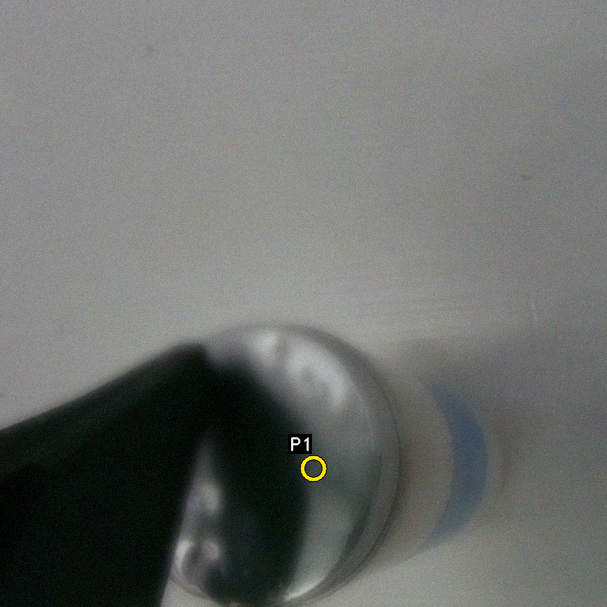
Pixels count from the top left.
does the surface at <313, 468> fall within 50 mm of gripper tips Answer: Yes.
